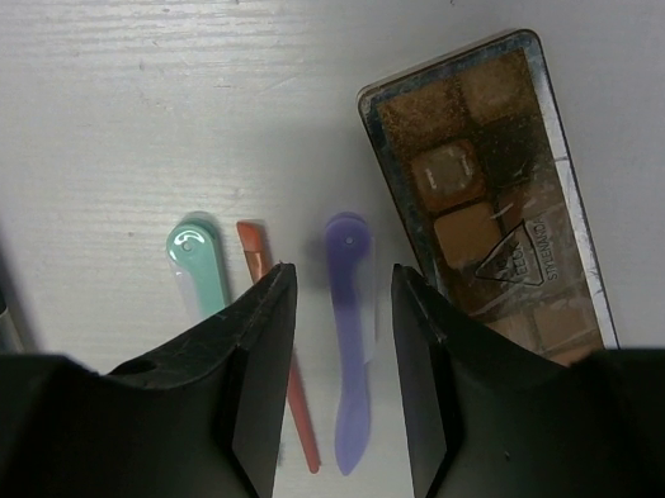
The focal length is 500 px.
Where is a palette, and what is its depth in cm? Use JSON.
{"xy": [466, 134], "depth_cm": 14.4}
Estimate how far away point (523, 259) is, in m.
0.157
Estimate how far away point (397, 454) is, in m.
0.193
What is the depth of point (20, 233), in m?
0.162
